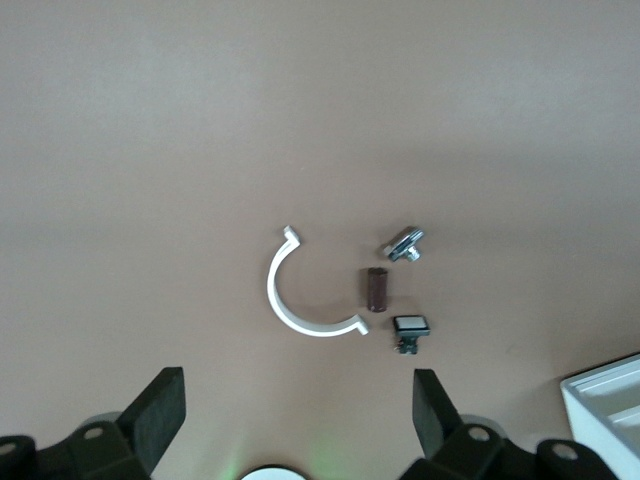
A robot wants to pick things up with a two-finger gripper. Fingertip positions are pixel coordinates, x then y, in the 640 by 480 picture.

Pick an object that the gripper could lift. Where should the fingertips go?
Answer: [[396, 231], [418, 260]]

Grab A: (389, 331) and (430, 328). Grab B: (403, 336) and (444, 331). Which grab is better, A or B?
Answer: A

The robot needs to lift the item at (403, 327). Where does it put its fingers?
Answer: [[388, 343], [433, 323]]

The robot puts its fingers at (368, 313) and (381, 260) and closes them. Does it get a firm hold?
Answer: Yes

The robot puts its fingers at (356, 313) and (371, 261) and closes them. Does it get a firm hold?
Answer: No

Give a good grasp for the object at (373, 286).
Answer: [[360, 289], [392, 287]]

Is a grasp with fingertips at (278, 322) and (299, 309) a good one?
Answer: Yes

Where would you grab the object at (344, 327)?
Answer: [[274, 315], [291, 304]]

